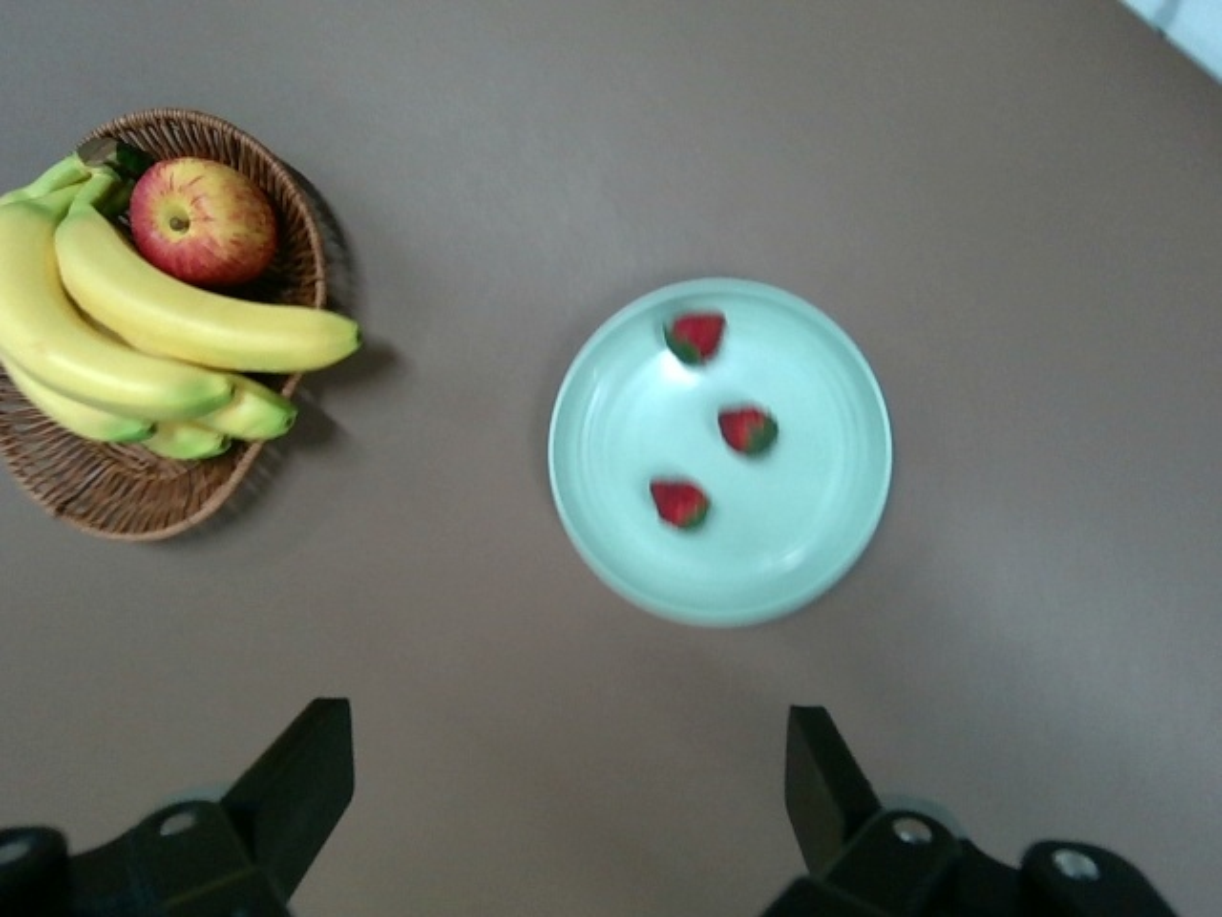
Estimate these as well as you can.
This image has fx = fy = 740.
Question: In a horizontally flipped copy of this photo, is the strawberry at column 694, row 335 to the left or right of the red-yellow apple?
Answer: left

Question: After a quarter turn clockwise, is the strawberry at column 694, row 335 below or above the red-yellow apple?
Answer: below

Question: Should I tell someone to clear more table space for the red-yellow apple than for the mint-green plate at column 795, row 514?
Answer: no

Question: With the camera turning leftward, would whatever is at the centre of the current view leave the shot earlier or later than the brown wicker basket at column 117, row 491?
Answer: earlier

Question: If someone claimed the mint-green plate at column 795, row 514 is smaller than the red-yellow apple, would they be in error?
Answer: yes

